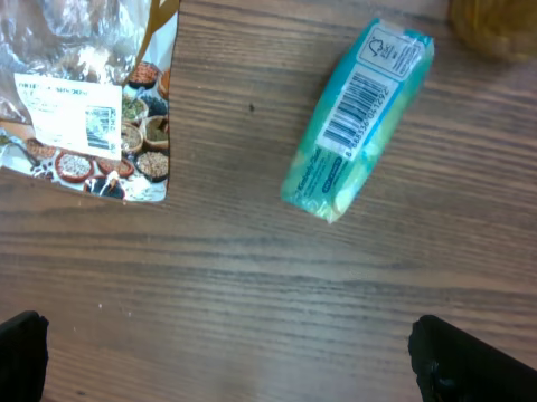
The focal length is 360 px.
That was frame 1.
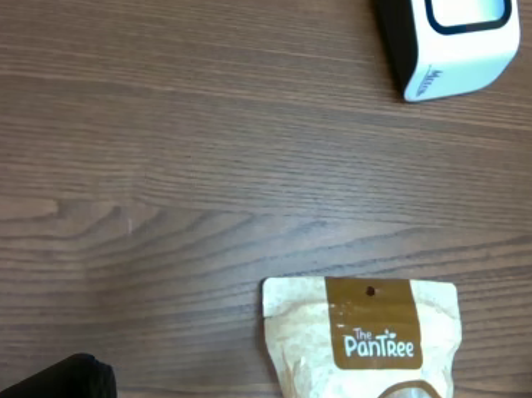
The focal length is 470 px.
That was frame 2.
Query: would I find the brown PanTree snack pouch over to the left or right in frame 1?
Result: Left
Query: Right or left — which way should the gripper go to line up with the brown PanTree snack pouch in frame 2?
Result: Right
